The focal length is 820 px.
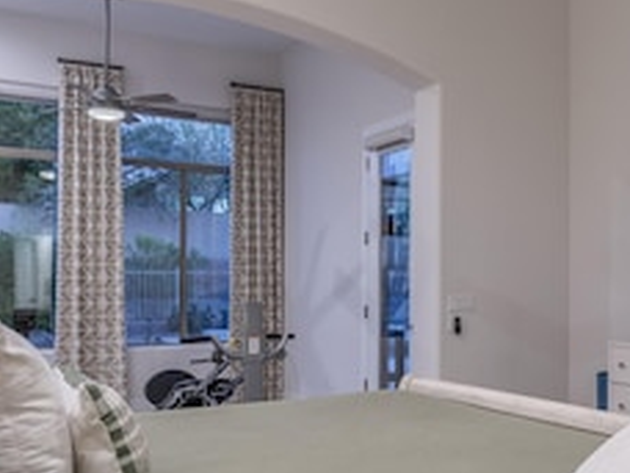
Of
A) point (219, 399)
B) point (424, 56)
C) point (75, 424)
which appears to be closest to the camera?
point (75, 424)

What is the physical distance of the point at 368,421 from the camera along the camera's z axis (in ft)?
8.36

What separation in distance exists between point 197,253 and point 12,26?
7.83 ft

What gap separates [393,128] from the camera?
244 inches

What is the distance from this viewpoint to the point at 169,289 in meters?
7.94

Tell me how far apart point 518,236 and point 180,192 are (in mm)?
3895

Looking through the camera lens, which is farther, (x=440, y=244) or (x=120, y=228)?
(x=120, y=228)

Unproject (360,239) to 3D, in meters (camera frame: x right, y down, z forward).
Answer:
(0.41, 0.03, 6.74)

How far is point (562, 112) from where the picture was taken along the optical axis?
5241mm

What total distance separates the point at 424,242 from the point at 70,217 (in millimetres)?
3475

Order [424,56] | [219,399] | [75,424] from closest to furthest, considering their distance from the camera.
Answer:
1. [75,424]
2. [424,56]
3. [219,399]

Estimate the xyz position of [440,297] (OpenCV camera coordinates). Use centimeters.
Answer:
(76, 36, 482)

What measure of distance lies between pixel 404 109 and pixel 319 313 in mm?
2199

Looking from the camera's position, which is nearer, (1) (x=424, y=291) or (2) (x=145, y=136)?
(1) (x=424, y=291)

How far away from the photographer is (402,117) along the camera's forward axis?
19.9 ft

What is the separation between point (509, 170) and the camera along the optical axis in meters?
5.05

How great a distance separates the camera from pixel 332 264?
7.21 m

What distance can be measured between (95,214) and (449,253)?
11.8 ft

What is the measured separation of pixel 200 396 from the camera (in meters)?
6.82

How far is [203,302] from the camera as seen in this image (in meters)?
8.04

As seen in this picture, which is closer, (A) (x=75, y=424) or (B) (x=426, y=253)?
(A) (x=75, y=424)

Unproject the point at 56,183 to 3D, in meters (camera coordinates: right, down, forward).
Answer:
(-2.10, -0.43, 7.55)

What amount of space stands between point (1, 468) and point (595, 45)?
4570mm
